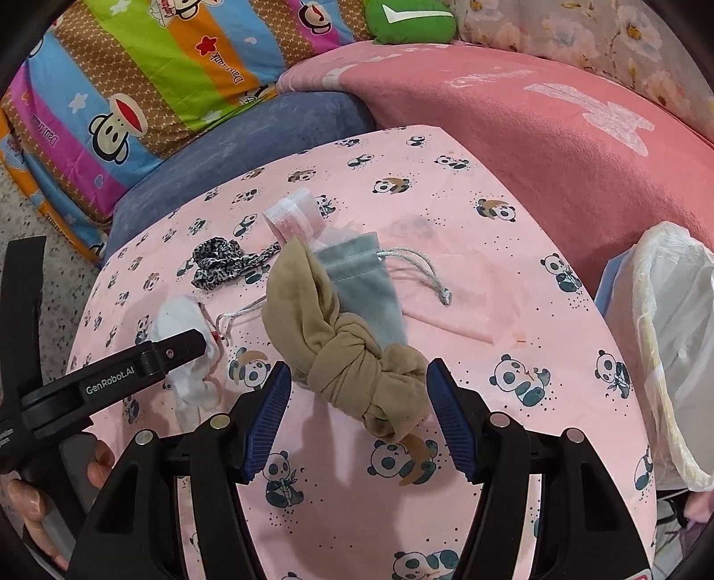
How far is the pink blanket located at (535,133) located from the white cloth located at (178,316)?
0.429 metres.
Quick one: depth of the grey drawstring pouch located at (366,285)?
0.164 metres.
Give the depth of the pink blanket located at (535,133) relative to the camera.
0.246 metres.
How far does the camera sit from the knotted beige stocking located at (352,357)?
0.115 metres.
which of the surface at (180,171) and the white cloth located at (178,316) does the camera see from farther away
The surface at (180,171).
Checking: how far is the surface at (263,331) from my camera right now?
0.186 metres.
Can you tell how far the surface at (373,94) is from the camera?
0.454 metres.
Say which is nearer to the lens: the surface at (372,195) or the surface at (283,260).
The surface at (283,260).
